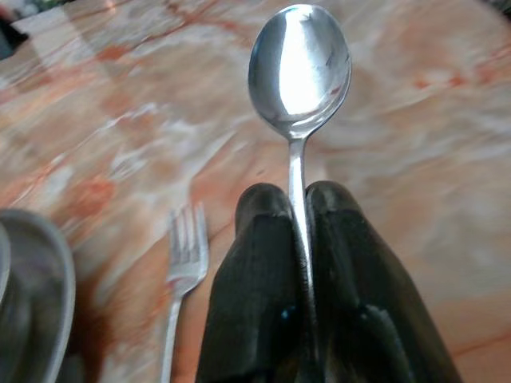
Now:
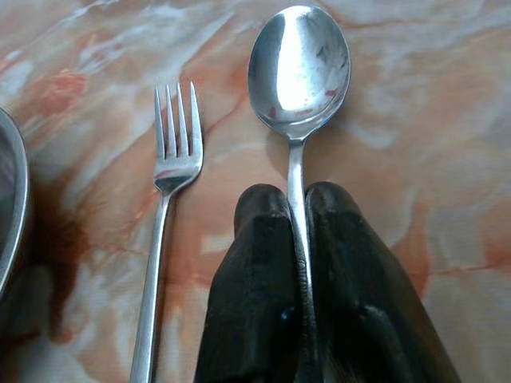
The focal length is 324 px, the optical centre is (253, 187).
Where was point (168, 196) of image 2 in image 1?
[177, 298]
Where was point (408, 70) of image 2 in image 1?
[366, 193]
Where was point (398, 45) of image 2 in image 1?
[360, 170]
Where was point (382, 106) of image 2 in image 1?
hidden
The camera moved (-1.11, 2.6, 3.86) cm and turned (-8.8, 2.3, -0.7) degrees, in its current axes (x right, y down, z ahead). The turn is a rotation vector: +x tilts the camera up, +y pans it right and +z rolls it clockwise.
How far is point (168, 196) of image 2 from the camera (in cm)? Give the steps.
Same point in image 1: (177, 298)
Lens distortion: small
Corrected for the turn = (177, 298) rotated by (8.8, -2.3, 0.7) degrees = (165, 245)
Disparity in y = 245 - 196 = 49 px
Pixels from centre = 245 - 187 = 58 px
Depth = (focal length · move down - pixels from centre · move ahead) / disparity = (324 · 2.6 - 58 · 3.86) / 49 = (842.4 - 223.88) / 49 = 618.52 / 49 = 12.6 cm
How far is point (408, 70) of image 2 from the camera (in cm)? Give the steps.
Same point in image 1: (366, 193)
Lens distortion: small
Corrected for the turn = (366, 193) rotated by (8.8, -2.3, 0.7) degrees = (353, 145)
Disparity in y = 145 - 70 = 75 px
Pixels from centre = 145 - 187 = -42 px
Depth = (focal length · move down - pixels from centre · move ahead) / disparity = (324 · 2.6 - (-42) · 3.86) / 75 = (842.4 - (-162.12)) / 75 = 1004.52 / 75 = 13.4 cm
